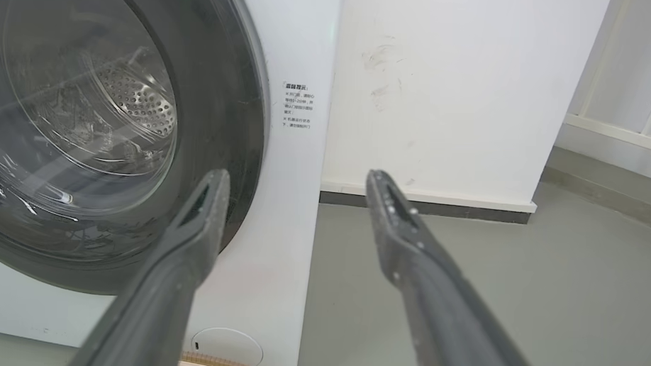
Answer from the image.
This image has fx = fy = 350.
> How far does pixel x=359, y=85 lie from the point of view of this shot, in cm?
about 93.2 cm
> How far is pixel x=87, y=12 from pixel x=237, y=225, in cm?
about 28.2 cm
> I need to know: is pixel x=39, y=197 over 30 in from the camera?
nope
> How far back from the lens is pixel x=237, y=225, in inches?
about 14.8 in
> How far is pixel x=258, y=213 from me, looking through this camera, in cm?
about 43.3 cm
